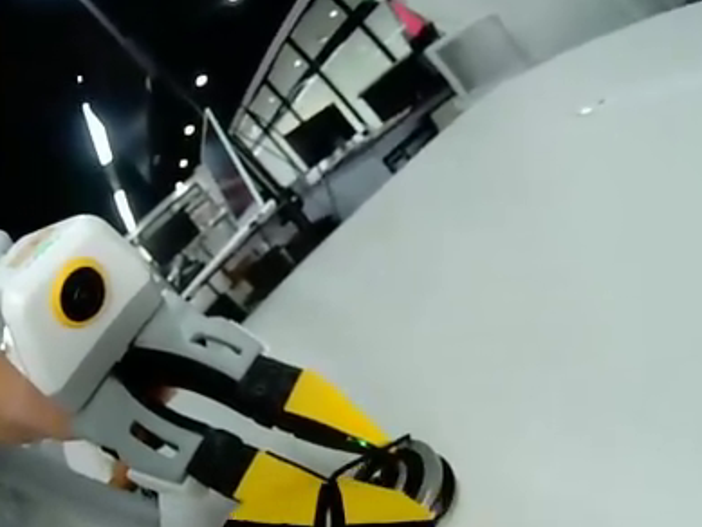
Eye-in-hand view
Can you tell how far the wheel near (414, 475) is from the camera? It's roughly 4.8 inches from the lens.
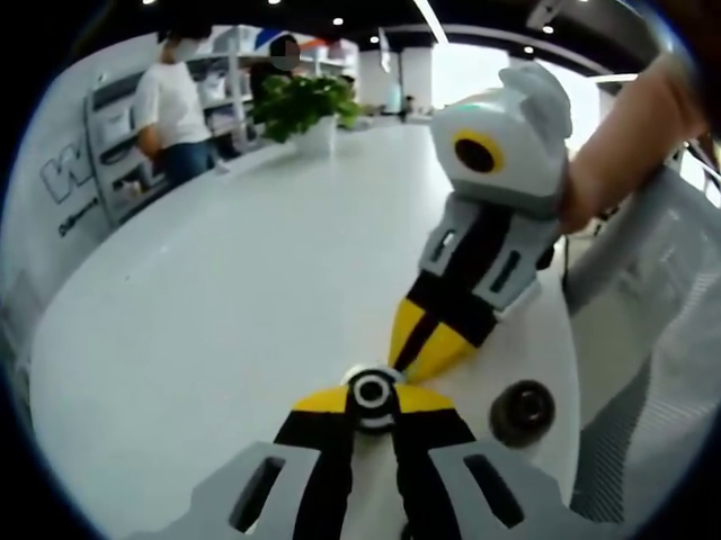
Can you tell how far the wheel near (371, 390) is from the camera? It's roughly 4.9 inches from the lens.
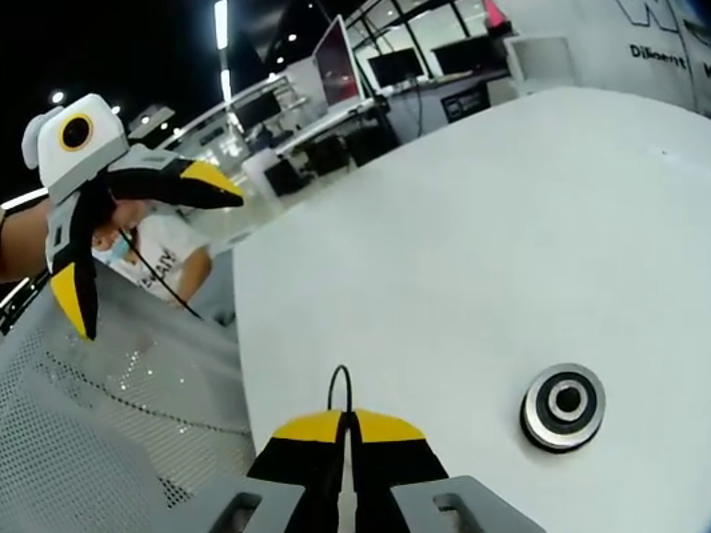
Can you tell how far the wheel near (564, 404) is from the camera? It's roughly 3.5 inches from the lens.
